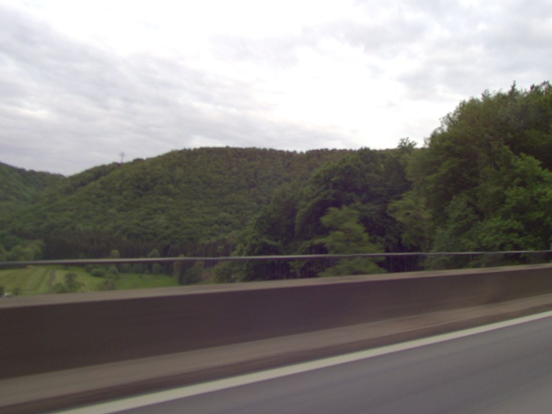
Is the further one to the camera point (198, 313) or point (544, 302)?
point (544, 302)

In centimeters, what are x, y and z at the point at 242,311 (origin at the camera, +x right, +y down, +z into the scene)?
(-45, 134, 670)

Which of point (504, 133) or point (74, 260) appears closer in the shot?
point (74, 260)

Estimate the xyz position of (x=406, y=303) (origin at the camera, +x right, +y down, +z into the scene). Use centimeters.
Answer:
(235, 167, 893)

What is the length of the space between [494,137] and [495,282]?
180 feet

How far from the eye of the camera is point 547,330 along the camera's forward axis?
8.42 meters

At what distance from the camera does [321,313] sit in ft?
24.8

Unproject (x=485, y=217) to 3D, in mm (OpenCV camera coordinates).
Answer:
(27080, 1355, 64416)

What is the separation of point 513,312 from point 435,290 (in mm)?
1991

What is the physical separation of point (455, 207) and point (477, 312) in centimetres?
5293

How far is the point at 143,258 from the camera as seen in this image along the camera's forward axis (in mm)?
6084

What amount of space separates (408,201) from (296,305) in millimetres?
62228

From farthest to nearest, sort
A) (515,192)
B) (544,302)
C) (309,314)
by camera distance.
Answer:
(515,192)
(544,302)
(309,314)

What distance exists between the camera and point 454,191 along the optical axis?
238 ft

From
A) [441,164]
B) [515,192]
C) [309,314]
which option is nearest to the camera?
[309,314]

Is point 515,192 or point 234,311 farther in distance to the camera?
point 515,192

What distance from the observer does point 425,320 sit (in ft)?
28.4

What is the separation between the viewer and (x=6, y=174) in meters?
1.58

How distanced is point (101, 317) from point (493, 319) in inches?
288

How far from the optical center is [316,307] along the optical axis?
7.52m

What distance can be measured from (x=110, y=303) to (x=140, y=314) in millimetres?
365

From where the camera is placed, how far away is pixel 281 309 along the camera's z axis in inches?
281

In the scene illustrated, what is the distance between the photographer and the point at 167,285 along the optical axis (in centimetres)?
669
